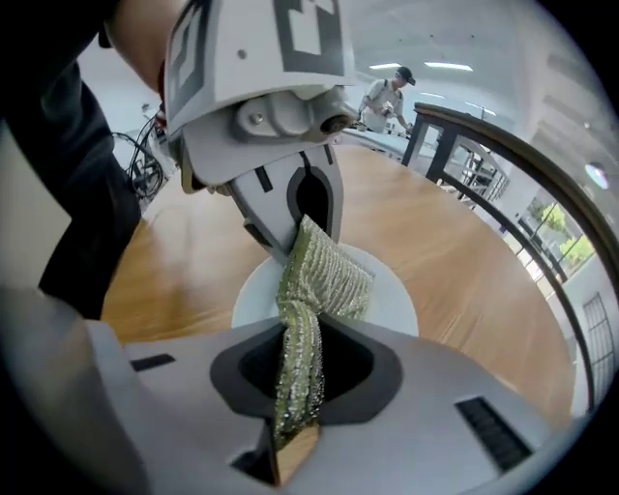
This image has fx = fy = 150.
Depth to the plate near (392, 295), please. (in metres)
0.13
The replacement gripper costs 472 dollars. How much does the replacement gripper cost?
472 dollars
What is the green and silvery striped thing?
It looks like a piece of cloth.
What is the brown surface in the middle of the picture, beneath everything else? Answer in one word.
Table
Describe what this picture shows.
A gripper holds a striped green cloth above a white plate on a wooden table, with a person in a cap in the background.
